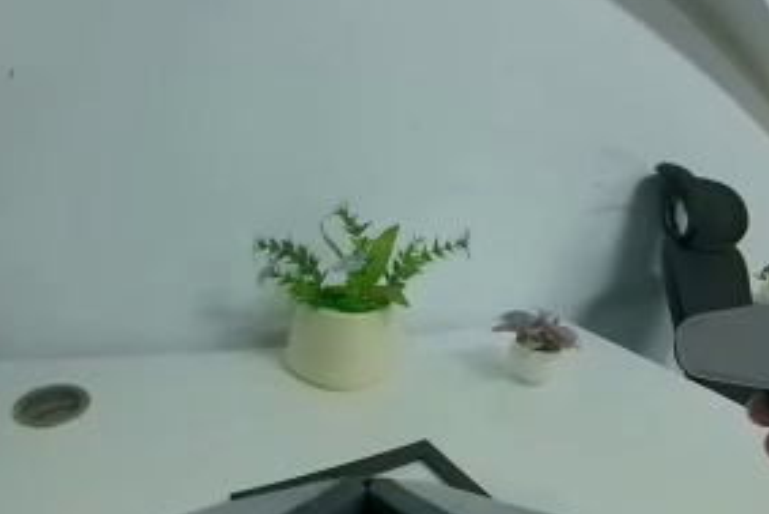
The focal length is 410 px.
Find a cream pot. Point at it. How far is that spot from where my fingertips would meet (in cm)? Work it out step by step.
Where the fingertips would meet: pixel (390, 469), depth: about 11.0 cm
Cream pot: pixel (341, 349), depth: about 38.5 cm
Ahead = object depth - fingertip depth = 38.5 - 11.0 = 27.5 cm
Right of the fingertips: about -2.8 cm
Down from the fingertips: about 1.2 cm
Straight-line distance = sqrt(ahead^2 + right^2 + down^2) = sqrt(27.5^2 + (-2.8)^2 + 1.2^2) = 27.7 cm
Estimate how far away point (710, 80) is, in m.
0.781
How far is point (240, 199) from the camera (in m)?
0.425
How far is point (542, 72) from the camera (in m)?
0.548
